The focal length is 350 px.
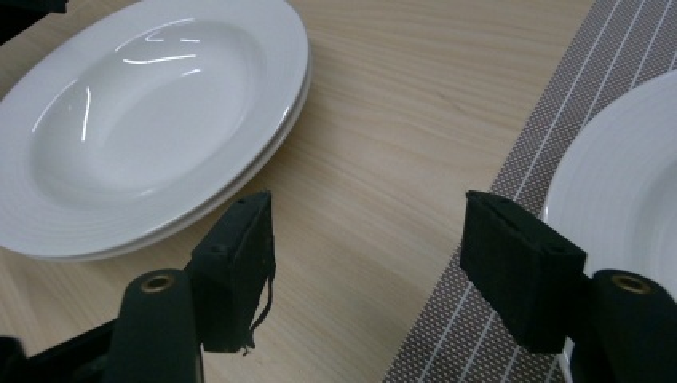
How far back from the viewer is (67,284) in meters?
0.20

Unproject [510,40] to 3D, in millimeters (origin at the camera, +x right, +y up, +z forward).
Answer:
(112, 98, 224)

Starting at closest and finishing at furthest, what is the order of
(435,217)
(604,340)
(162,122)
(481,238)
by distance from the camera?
(604,340) < (481,238) < (435,217) < (162,122)

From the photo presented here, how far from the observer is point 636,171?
0.13m

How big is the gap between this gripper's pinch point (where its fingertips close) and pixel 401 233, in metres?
0.07

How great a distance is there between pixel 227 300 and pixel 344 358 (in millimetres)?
97

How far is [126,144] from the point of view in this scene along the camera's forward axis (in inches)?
9.14

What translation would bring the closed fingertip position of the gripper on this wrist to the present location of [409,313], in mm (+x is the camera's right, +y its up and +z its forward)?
(22, -47, 39)

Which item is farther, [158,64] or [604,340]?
[158,64]

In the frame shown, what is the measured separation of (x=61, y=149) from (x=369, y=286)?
0.21 meters

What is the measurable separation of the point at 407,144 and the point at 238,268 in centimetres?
14.7

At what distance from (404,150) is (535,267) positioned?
135 mm

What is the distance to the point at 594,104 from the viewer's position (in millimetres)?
186

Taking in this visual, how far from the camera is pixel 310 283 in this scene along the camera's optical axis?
0.552ft

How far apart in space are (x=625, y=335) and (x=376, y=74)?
208mm

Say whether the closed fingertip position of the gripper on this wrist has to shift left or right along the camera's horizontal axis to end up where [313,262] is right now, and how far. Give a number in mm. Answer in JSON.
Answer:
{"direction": "left", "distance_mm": 21}

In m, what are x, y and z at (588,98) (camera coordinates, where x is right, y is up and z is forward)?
(0.138, 0.051, 0.189)

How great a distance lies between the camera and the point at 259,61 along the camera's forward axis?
215 millimetres

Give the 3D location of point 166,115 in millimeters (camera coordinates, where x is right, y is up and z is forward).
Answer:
(-118, 52, 238)

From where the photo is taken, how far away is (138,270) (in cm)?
19.2

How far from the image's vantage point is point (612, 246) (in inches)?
4.78

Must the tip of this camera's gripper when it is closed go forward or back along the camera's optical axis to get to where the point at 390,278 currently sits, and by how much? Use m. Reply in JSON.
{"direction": "forward", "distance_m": 0.049}

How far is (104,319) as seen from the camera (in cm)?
18.0

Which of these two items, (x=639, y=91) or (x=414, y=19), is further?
(x=414, y=19)

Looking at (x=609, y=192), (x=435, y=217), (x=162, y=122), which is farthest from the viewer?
(x=162, y=122)

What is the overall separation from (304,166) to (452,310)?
0.11 m
